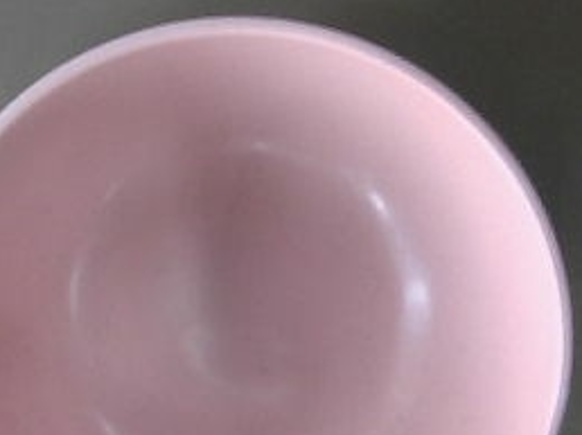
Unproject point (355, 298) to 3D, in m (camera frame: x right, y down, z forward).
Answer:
(0.016, 0.020, 0.257)

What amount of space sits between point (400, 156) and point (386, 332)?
0.048 metres

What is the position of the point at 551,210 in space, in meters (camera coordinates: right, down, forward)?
(0.065, -0.001, 0.264)

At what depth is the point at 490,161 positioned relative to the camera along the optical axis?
8.28 inches

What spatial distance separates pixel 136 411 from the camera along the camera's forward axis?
25.7 cm

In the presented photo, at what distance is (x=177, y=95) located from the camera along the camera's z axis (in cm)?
22.6

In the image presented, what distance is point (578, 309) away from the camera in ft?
0.879

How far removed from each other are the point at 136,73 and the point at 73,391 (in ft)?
0.279

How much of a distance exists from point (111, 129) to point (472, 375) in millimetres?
97

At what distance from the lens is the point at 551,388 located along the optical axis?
21.5 cm

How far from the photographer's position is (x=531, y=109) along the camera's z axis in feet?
0.856

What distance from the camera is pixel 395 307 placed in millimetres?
254

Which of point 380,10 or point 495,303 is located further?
point 380,10

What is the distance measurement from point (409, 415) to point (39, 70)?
0.401ft

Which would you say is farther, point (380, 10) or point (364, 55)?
point (380, 10)

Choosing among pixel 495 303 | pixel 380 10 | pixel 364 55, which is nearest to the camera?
pixel 364 55

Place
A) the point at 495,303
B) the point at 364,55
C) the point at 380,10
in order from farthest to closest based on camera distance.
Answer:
the point at 380,10
the point at 495,303
the point at 364,55

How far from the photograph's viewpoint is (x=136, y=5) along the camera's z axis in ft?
0.831

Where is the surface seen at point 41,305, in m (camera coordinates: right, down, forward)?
(-0.059, 0.021, 0.244)

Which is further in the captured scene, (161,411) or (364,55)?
(161,411)

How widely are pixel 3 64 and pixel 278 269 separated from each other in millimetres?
83

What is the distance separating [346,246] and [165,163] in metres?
0.048

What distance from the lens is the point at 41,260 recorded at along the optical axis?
0.240 m
